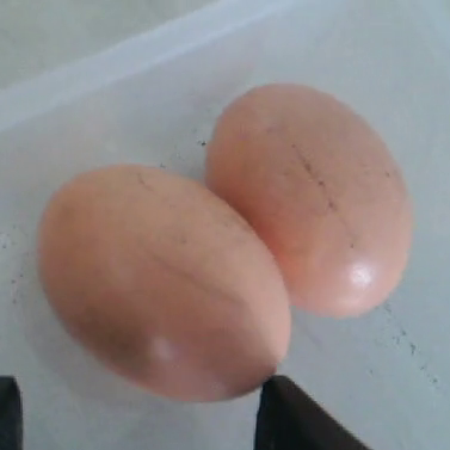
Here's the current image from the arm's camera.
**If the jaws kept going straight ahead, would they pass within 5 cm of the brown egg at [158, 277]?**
Yes.

